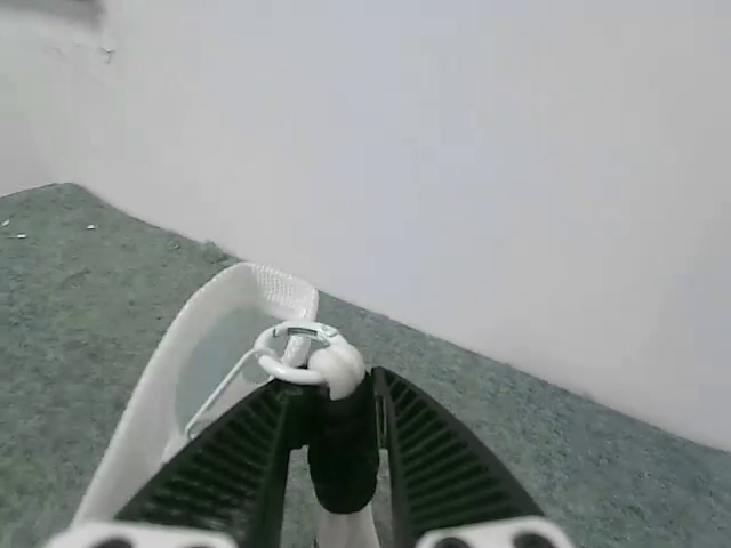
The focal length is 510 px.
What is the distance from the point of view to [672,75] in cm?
34.2

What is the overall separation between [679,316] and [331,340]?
379 mm

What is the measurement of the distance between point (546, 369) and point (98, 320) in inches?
16.62

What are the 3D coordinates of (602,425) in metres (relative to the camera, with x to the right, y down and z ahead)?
(0.191, 0.127, 0.436)

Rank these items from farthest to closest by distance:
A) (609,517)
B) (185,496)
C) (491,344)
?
(491,344), (609,517), (185,496)

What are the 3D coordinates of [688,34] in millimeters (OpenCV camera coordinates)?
(199, -153, 327)

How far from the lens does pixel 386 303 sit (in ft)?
1.75

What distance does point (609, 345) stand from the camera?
1.472ft

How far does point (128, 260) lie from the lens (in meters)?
0.56

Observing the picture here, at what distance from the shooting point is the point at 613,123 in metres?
0.37

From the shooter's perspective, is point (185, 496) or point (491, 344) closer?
point (185, 496)

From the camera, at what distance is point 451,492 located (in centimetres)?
8.7

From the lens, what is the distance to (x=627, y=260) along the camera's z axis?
0.41 m

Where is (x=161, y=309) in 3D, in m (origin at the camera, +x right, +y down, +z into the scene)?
(-0.208, 0.034, 0.503)

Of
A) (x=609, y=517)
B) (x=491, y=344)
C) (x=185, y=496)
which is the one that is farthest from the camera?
(x=491, y=344)

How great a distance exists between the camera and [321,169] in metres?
0.50

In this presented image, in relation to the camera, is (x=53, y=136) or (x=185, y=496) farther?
(x=53, y=136)

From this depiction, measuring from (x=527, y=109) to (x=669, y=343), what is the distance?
224 mm

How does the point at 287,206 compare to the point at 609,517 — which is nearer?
the point at 609,517

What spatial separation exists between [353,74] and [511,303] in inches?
9.68

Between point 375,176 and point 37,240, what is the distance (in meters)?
0.40

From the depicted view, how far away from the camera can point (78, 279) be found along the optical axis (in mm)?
530

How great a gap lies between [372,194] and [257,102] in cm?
14.3
